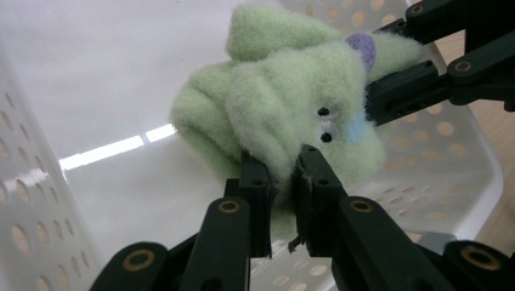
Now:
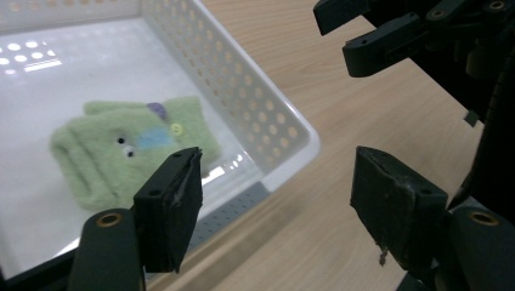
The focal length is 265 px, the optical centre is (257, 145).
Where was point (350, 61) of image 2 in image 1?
moved
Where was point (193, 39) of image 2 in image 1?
out of view
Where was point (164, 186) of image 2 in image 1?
on the gripper
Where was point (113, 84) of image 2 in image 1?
[206, 21]
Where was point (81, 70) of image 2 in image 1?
out of view
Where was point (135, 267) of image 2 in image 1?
on the gripper
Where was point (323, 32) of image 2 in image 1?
moved
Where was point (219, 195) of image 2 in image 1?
hidden
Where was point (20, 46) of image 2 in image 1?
out of view
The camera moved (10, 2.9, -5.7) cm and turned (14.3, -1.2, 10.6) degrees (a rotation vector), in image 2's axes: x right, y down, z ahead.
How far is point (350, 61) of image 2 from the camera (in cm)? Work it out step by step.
In image 1: it moved, so can't triangulate
Depth ≈ 15.4 cm
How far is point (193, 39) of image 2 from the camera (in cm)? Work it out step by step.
In image 1: out of view, so can't triangulate
Depth ≈ 26.7 cm
